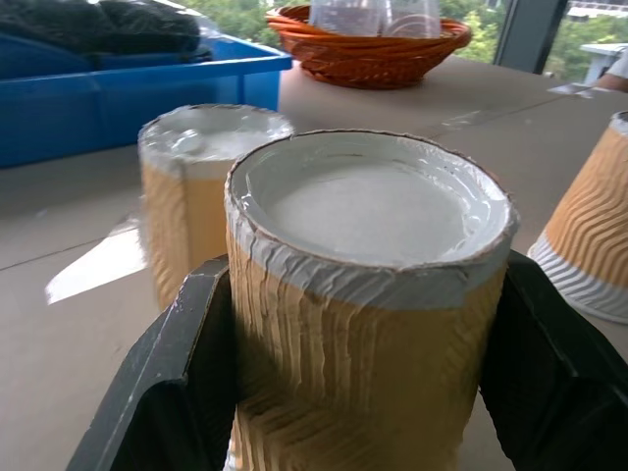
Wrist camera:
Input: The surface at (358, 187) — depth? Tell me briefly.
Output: Roughly 0.080 meters.
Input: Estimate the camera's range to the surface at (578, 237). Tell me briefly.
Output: It's roughly 0.185 meters from the lens.
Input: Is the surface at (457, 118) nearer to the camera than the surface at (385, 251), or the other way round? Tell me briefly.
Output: The surface at (385, 251) sits closer.
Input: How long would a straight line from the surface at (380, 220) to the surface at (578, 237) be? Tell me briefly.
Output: Estimated: 0.162 meters.
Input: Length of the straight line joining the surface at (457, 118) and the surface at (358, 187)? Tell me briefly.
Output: They're about 0.400 meters apart.
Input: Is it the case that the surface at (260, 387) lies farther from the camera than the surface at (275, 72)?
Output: No
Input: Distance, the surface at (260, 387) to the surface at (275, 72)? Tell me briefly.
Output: Estimated: 0.358 meters.
